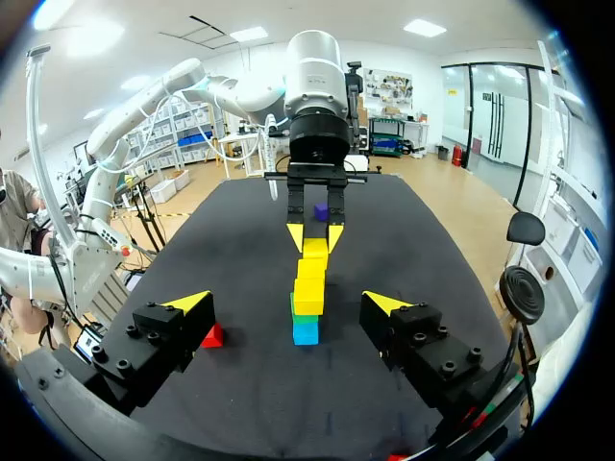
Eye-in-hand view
If a cord tied at the lens exactly reached the yellow cube seen at column 308, row 300, would it be too short for the purple cube seen at column 321, row 211?
Yes
If they were matching objects, which would take up fewer pixels in this wrist-camera shot, the purple cube seen at column 321, row 211 or the blue cube seen at column 304, row 331?
The purple cube
If you spun the picture half a turn, which of the yellow cube seen at column 308, row 300 or the purple cube seen at column 321, row 211 would sit higher in the frame?
The yellow cube
